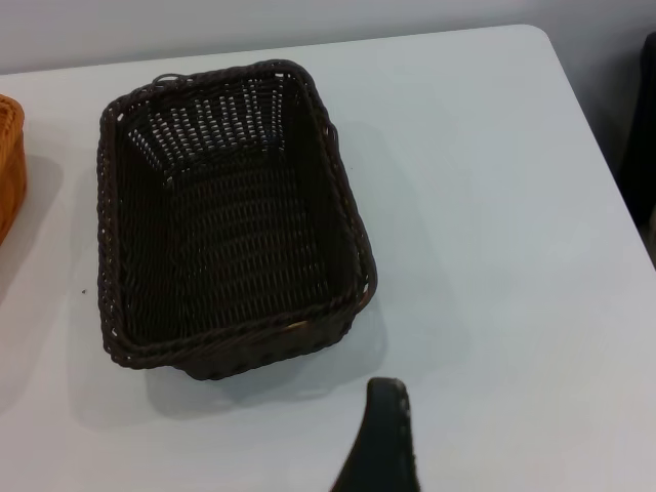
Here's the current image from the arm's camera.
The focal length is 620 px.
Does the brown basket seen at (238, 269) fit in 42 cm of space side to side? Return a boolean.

True

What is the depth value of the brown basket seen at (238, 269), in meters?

The distance between the lens and the brown basket seen at (238, 269) is 0.596 m.

